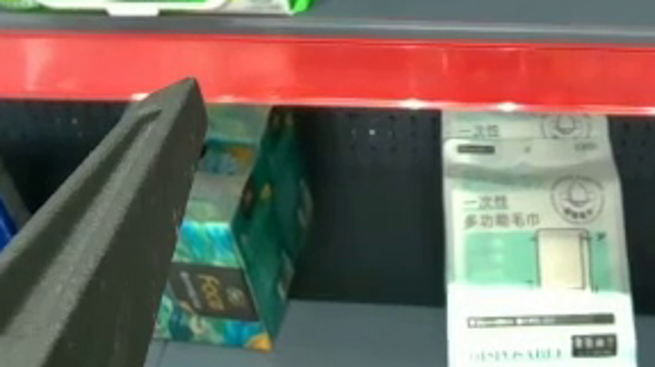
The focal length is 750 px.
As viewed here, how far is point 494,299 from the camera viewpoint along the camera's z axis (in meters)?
0.687

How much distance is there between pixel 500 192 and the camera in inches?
27.92

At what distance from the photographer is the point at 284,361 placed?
2.435 ft

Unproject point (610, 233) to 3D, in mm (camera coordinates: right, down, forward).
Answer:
(271, 49, 691)

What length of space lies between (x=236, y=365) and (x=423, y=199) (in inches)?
10.64

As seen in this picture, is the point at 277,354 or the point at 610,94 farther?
the point at 277,354

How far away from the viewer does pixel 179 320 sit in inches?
29.27

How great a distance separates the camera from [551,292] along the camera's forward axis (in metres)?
0.682

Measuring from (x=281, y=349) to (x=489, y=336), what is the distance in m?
0.206

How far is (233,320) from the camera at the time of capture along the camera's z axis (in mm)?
725

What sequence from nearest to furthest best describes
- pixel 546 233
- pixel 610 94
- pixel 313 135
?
pixel 610 94 < pixel 546 233 < pixel 313 135

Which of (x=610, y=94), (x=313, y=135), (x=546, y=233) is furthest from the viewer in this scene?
(x=313, y=135)

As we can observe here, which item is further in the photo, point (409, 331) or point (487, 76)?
point (409, 331)

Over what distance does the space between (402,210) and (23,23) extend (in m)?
0.484

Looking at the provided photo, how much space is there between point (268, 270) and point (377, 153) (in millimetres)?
218

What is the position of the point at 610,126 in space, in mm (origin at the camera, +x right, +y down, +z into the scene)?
(311, -62, 787)

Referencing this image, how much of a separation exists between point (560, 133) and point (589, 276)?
153 mm

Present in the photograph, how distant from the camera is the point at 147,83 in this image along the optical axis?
1.485ft

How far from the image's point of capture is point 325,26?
1.387ft

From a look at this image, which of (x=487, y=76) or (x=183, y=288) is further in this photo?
(x=183, y=288)

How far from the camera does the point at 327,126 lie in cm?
85.8

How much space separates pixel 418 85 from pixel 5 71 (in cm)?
24.5

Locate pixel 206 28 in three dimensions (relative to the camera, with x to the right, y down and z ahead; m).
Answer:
(-0.067, -0.088, 0.435)
